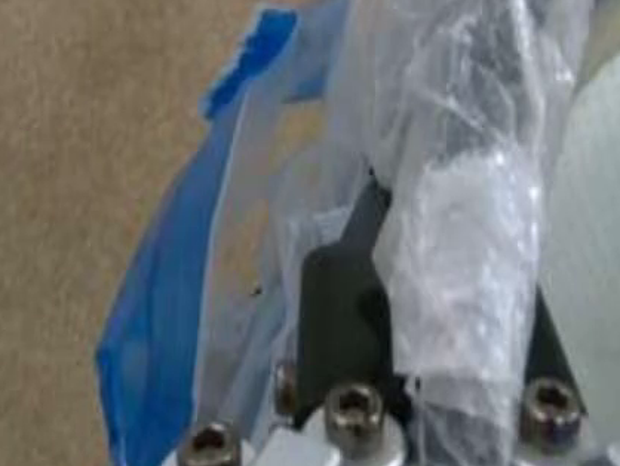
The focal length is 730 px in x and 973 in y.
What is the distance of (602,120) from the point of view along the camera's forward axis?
0.152m

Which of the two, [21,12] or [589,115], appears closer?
[589,115]

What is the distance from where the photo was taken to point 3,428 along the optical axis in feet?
1.230

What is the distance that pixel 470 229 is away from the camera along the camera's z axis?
0.104 m

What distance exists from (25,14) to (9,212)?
0.099 m

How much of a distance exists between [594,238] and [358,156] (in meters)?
0.056

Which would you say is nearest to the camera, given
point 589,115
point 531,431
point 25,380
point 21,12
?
point 531,431

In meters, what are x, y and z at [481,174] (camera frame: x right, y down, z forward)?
(0.026, -0.007, 0.106)

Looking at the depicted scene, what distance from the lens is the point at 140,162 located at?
442 mm

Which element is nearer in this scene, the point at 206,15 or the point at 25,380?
the point at 25,380

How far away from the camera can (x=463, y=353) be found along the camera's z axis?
3.85 inches

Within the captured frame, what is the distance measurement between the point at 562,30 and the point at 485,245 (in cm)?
3.0

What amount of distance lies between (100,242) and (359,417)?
1.136 feet

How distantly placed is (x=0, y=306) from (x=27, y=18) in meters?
0.138

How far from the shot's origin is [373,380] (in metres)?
0.108

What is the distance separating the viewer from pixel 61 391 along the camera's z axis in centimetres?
39.0

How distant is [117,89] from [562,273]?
34.9cm

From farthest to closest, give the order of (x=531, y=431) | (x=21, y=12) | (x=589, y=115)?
(x=21, y=12), (x=589, y=115), (x=531, y=431)

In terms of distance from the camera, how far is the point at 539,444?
0.318 ft

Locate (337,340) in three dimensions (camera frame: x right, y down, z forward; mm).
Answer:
(5, 13, 113)

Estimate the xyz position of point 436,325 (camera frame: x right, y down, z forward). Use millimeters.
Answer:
(18, 10, 100)

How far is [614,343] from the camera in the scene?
0.163 metres

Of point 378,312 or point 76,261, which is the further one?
point 76,261
